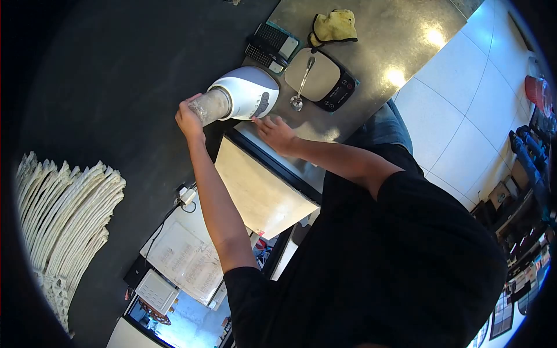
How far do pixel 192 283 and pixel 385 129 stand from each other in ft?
3.686

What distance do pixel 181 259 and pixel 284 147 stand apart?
2.756 feet

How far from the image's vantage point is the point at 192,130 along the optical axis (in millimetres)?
355

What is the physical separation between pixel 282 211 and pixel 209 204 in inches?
20.90

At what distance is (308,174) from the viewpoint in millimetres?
768

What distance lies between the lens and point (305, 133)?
629 millimetres

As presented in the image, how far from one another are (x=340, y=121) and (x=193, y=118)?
0.434 metres

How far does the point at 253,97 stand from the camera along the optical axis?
0.493 m

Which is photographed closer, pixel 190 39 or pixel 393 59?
pixel 190 39

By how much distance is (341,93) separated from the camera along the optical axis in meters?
0.479

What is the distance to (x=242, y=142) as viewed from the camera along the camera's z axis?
695 millimetres

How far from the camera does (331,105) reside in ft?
1.690

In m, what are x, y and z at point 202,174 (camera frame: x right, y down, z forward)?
(-0.187, -0.001, 0.349)

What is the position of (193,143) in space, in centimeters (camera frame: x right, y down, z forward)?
(-22.0, -7.2, 36.1)

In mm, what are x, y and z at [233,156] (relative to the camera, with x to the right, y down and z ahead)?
(-235, -79, 715)

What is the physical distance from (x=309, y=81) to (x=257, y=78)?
16.2 cm

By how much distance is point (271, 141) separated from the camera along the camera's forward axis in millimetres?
520

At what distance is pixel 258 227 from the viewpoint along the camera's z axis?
3.397 feet

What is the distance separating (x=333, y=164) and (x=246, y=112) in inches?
12.95
